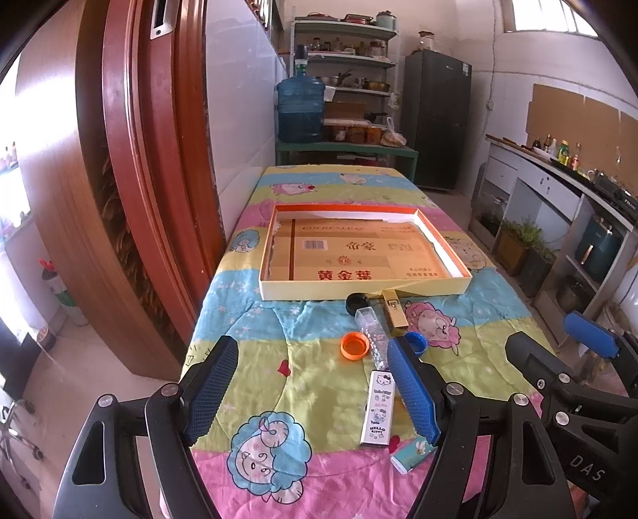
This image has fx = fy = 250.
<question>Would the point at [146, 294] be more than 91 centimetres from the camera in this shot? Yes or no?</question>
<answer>no</answer>
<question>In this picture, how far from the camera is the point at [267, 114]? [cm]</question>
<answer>It's about 88.1 centimetres away.</answer>
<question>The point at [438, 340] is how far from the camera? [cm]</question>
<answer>Somewhere near 26.5 centimetres.</answer>
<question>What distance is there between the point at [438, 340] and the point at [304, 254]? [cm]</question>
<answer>23.4 centimetres or so.</answer>
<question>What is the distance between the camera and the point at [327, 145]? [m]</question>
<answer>1.208 metres or so.</answer>
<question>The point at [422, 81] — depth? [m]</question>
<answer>Depth: 1.553 metres.</answer>
